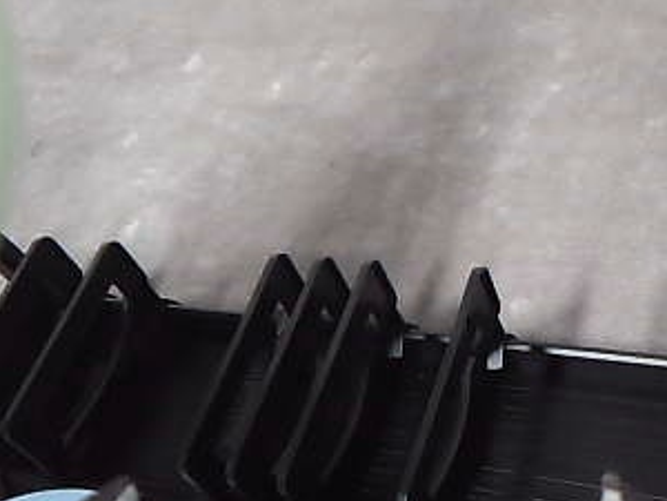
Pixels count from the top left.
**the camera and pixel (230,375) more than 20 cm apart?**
yes

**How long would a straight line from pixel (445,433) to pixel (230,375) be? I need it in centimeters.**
9.0 cm

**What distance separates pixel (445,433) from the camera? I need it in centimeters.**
39.8 cm

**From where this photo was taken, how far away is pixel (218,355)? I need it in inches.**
19.5 in

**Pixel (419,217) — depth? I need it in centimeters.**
51.8 cm

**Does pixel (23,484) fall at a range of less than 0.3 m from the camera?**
no

